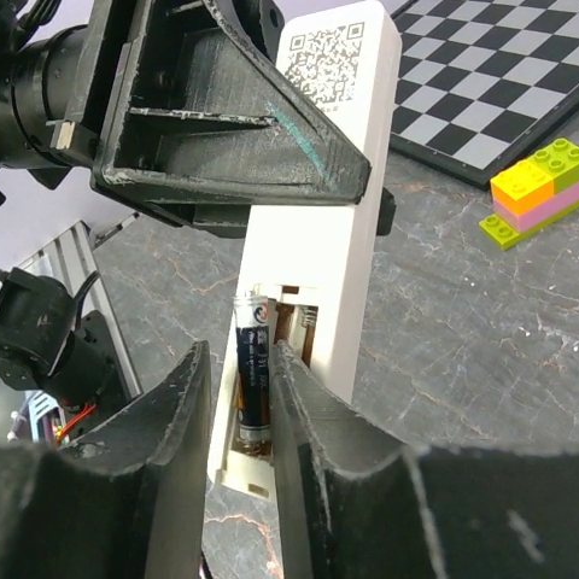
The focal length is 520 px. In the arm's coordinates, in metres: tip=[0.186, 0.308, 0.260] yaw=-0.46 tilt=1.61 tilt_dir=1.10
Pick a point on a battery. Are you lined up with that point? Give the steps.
Battery: at (250, 304)
Spot straight below the gripper: (243, 353)
Gap right in the image ≈ 0.005 m
Gap up in the image ≈ 0.012 m
Image right, in the arm's axes = (cos(yaw), sin(yaw)) = (cos(-0.46), sin(-0.46)) = (0.896, -0.444)
Image up, in the arm's axes = (-sin(yaw), cos(yaw)) = (0.444, 0.896)
Move = gap right * image right + gap up * image up = 0.005 * (0.896, -0.444) + 0.012 * (0.444, 0.896) = (0.010, 0.009) m
Target = tip + move = (0.186, 0.308) + (0.010, 0.009) = (0.196, 0.317) m
Length of the move = sqrt(0.010^2 + 0.009^2) = 0.013 m
Lined up (within 0.02 m)? 0.013 < 0.02, so yes
